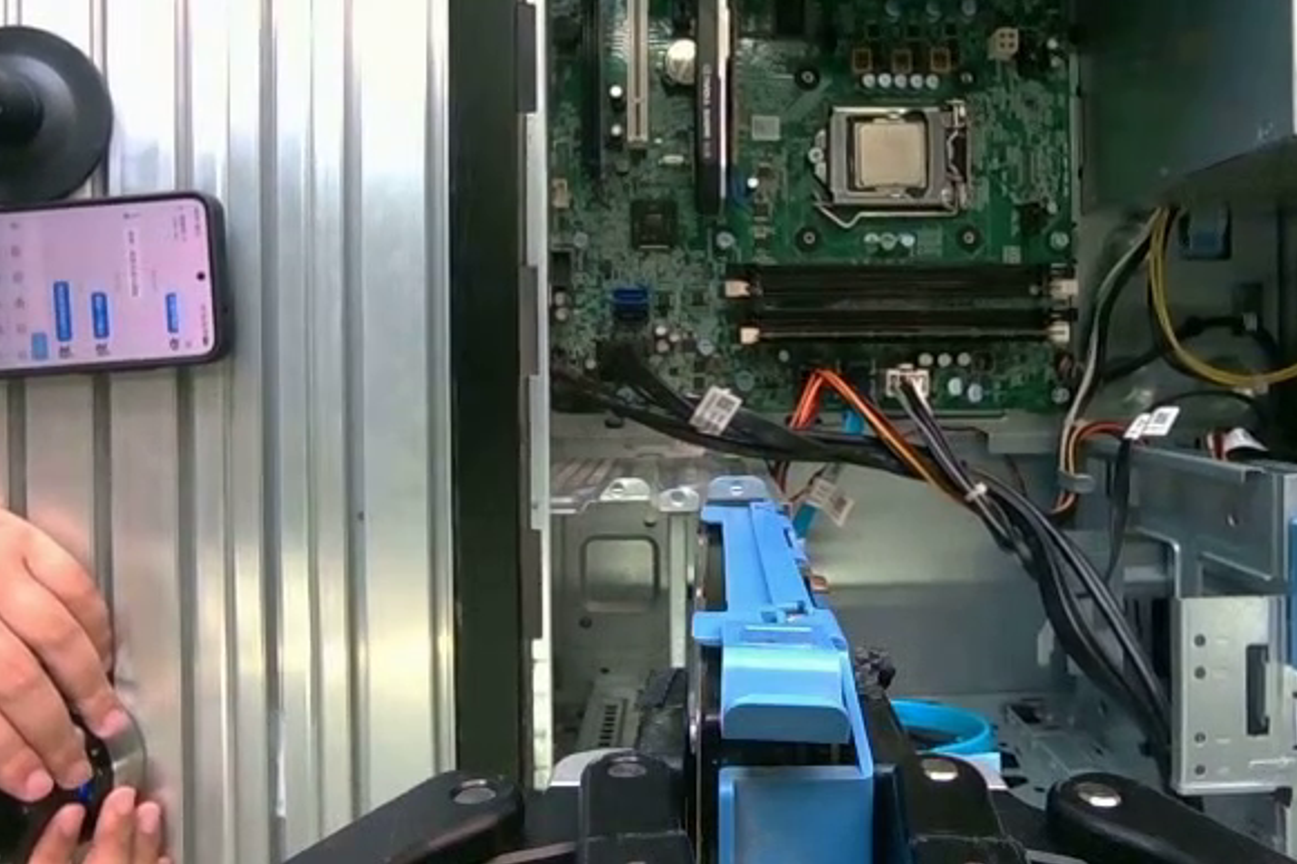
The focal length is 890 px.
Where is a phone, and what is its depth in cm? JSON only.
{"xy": [114, 282], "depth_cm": 40.1}
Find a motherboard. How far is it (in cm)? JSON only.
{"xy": [813, 161], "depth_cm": 40.5}
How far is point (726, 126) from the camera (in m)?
0.338
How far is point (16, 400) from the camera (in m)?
0.414
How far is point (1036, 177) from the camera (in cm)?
41.3
